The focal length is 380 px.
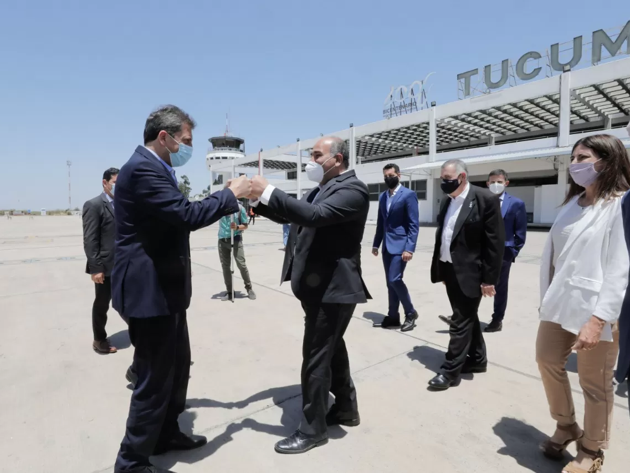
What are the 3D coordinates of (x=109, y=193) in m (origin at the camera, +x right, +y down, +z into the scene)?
(-2.21, -0.47, 4.06)

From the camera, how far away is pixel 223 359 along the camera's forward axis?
3.86m

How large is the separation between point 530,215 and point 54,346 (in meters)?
31.2

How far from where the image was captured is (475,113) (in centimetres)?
2476

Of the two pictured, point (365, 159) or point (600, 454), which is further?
point (365, 159)

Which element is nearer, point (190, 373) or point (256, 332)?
point (190, 373)

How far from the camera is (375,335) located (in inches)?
175

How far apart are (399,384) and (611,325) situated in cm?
170

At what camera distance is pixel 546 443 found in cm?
232

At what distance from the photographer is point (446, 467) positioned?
2202 mm

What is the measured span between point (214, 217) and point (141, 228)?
0.41 m

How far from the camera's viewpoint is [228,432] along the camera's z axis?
102 inches

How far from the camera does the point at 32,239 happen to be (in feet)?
56.1

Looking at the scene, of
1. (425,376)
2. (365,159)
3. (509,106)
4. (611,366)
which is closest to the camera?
(611,366)

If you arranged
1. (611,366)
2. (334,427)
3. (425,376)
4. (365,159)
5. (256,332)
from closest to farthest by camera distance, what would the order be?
(611,366) → (334,427) → (425,376) → (256,332) → (365,159)

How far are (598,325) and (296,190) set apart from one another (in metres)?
37.8

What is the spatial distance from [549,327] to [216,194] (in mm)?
2151

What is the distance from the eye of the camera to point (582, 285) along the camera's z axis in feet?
6.78

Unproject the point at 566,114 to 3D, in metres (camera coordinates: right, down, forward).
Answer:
(13.29, -6.44, 19.73)

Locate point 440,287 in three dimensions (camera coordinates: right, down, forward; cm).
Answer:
(228, 92, 679)

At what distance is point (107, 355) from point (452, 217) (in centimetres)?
381

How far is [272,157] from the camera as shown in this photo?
41.1 meters

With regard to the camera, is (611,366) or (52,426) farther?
(52,426)
